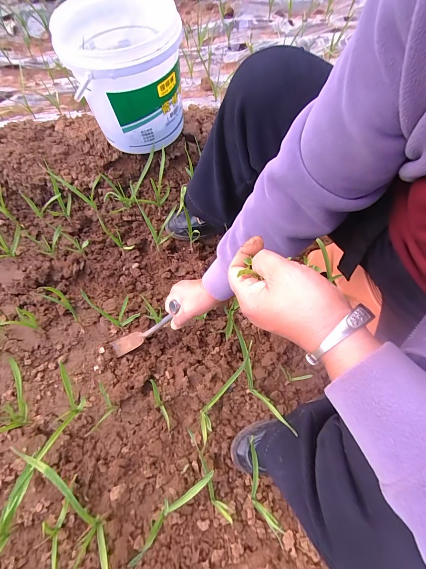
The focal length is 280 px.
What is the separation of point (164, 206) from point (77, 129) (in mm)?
352

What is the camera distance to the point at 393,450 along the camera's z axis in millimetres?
179

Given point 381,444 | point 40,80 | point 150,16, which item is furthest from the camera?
point 40,80

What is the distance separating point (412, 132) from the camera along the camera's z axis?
0.661 feet

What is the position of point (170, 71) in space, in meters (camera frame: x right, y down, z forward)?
(-0.095, -0.470, 0.595)

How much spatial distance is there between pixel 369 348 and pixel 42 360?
717mm

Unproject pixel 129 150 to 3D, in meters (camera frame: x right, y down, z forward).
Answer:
(-0.225, -0.363, 0.741)

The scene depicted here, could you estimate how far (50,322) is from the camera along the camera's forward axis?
707 mm

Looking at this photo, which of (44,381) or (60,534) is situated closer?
(60,534)

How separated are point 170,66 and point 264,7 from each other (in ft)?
4.022

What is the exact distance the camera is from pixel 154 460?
2.033 ft

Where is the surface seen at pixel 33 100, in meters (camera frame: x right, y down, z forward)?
(-0.714, -0.733, 1.069)

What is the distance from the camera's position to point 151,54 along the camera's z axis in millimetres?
528

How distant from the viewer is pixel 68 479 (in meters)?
0.593

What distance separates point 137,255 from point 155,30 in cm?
58.1

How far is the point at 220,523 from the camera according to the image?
1.894ft

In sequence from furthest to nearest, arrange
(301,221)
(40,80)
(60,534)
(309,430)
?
(40,80) > (60,534) > (309,430) > (301,221)

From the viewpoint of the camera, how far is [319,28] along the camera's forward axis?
4.279ft

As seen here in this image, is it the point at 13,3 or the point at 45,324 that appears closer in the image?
the point at 45,324

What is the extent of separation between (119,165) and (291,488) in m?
0.836

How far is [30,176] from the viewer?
2.546 ft

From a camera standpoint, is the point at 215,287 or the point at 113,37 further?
the point at 113,37

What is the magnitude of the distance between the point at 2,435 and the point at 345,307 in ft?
2.502
